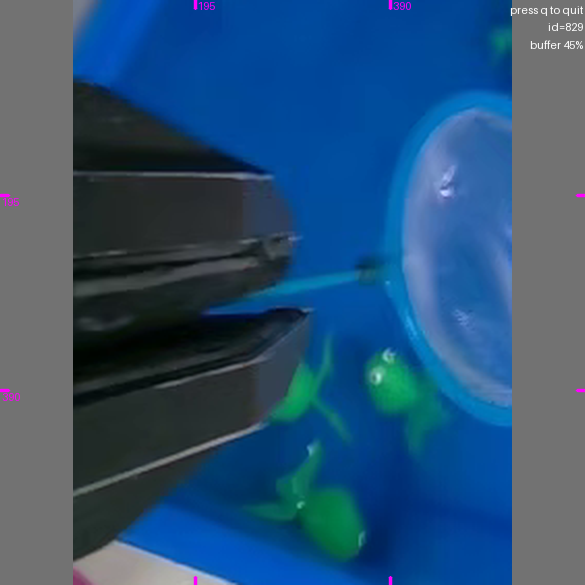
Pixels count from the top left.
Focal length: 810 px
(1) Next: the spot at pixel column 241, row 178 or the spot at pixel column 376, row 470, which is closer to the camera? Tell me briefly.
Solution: The spot at pixel column 241, row 178, I think.
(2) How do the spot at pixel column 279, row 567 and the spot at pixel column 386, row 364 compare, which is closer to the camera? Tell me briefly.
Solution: The spot at pixel column 279, row 567 is closer to the camera.
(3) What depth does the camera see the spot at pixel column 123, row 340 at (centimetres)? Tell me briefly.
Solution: That's 6.8 centimetres.
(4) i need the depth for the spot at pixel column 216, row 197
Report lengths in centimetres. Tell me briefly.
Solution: Its depth is about 7.0 centimetres.
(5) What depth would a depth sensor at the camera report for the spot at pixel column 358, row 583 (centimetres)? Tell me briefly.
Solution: 21.1 centimetres, roughly.
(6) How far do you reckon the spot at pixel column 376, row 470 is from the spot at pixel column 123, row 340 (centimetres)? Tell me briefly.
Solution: Around 22.1 centimetres, point to point.
